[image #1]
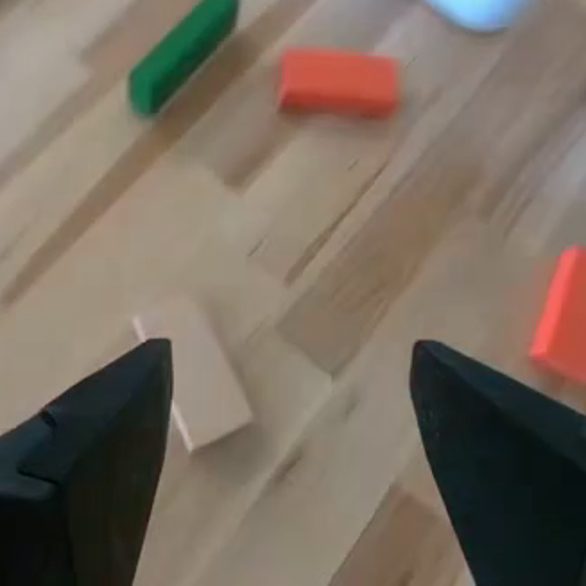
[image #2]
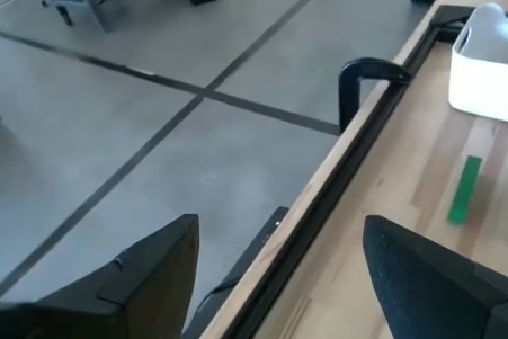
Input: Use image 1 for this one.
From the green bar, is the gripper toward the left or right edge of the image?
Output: Right.
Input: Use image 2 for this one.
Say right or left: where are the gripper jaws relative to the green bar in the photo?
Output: Left.
